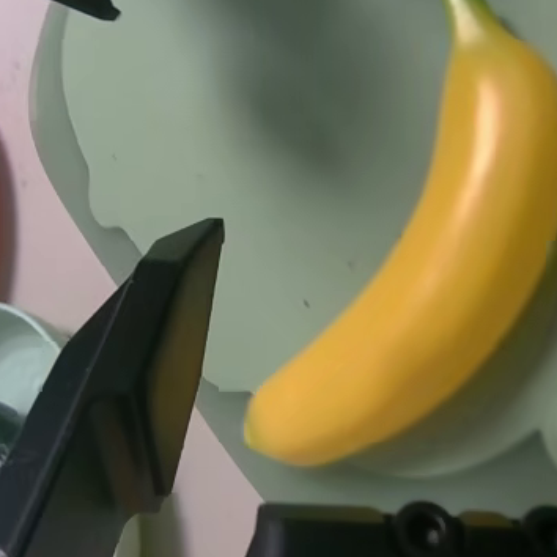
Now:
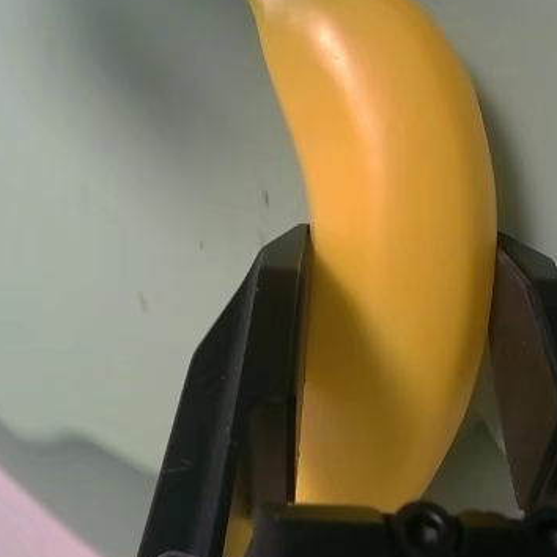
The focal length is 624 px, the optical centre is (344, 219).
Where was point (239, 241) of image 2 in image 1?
[379, 266]
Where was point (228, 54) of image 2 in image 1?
[389, 126]
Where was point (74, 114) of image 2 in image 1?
[280, 159]
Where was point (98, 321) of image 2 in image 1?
[275, 311]
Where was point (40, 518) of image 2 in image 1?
[218, 448]
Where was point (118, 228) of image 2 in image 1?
[298, 245]
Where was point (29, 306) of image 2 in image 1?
[232, 292]
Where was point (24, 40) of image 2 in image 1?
[254, 103]
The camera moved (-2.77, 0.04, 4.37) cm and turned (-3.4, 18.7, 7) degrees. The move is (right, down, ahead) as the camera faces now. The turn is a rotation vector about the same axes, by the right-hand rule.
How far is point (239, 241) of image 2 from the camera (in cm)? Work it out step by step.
Same point in image 1: (379, 266)
Lens distortion: small
Without the rotation = (379, 266) rotated by (3.4, -18.7, -7) degrees = (175, 238)
Shift in x = 175 − 239 = -64 px
Pixels from centre = 175 − 344 = -169 px
Depth = (focal length × move right − pixels from centre × move ahead) / shift = (624 × (-2.77) − (-169) × 4.37) / (-64) = (-1728.48 − (-738.53)) / (-64) = -989.95 / (-64) = 15.5 cm
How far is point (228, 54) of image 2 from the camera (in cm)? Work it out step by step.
Same point in image 1: (389, 126)
Lens distortion: small
Without the rotation = (389, 126) rotated by (3.4, -18.7, -7) degrees = (167, 92)
Shift in x = 167 − 228 = -61 px
Pixels from centre = 167 − 344 = -177 px
Depth = (focal length × move right − pixels from centre × move ahead) / shift = (624 × (-2.77) − (-177) × 4.37) / (-61) = (-1728.48 − (-773.49)) / (-61) = -954.99 / (-61) = 15.7 cm
